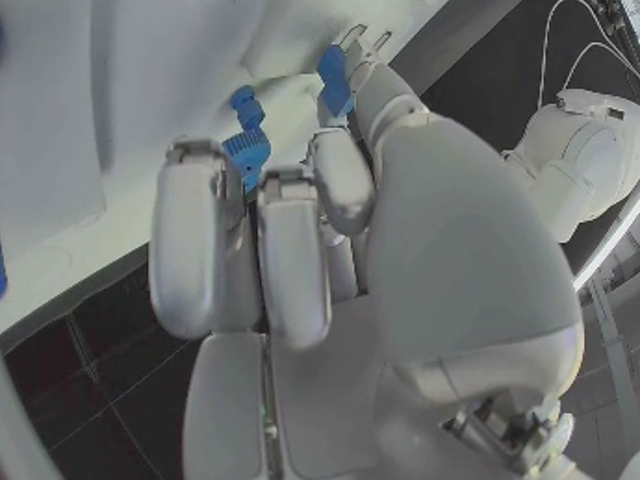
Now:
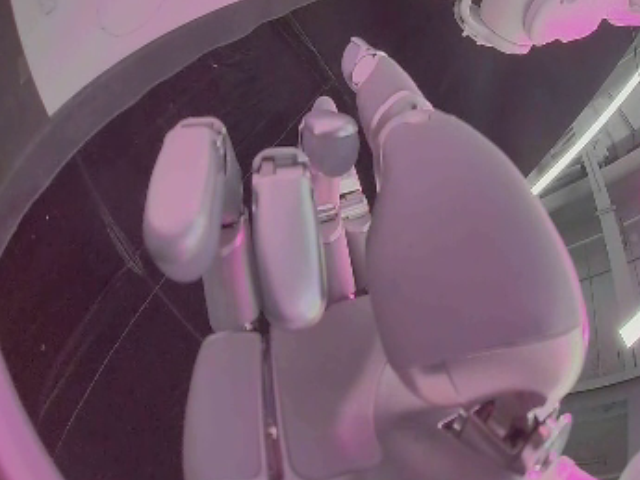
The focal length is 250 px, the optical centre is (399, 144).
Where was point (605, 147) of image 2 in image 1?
[611, 269]
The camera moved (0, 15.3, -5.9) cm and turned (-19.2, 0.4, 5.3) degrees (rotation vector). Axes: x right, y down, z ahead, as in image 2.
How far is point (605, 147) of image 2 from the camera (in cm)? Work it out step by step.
In image 1: (611, 269)
Lens distortion: too large to triangulate
Depth by eye ≈ 262.7 cm
